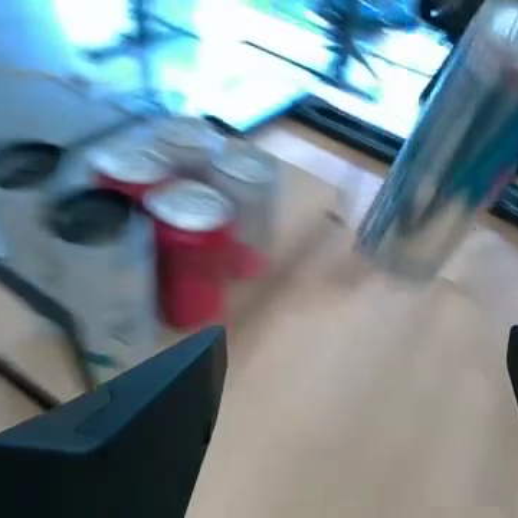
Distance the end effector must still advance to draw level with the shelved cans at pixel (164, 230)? 8.7 inches
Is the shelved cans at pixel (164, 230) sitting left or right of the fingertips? left
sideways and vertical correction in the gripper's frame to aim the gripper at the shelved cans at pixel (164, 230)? 4.7 inches to the left, 1.4 inches down
